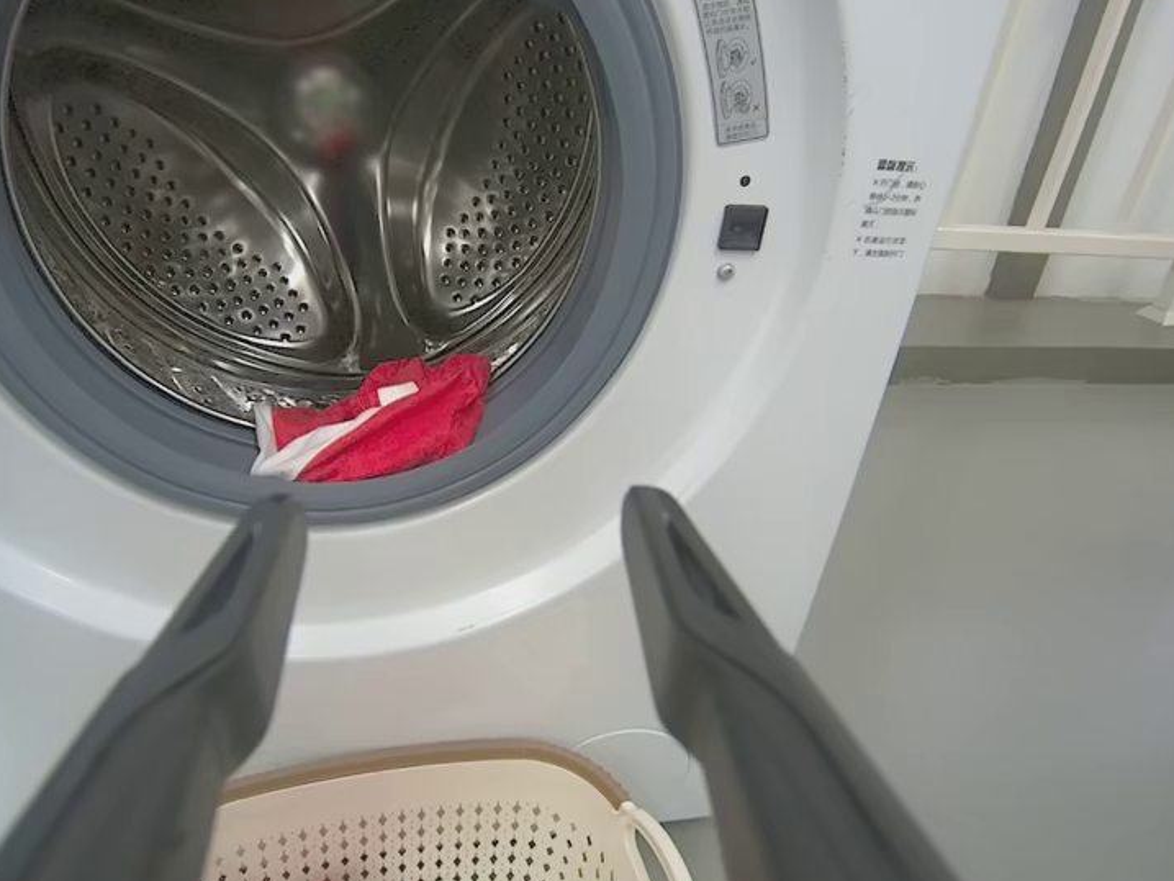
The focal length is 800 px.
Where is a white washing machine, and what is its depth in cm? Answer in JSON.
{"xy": [230, 100], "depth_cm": 63.6}
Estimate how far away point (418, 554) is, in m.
0.442
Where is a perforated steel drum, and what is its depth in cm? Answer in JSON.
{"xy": [302, 103], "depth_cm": 64.3}
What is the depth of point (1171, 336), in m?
1.484
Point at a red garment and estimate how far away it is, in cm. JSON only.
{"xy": [418, 428], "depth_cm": 42.7}
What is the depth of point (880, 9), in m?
0.323
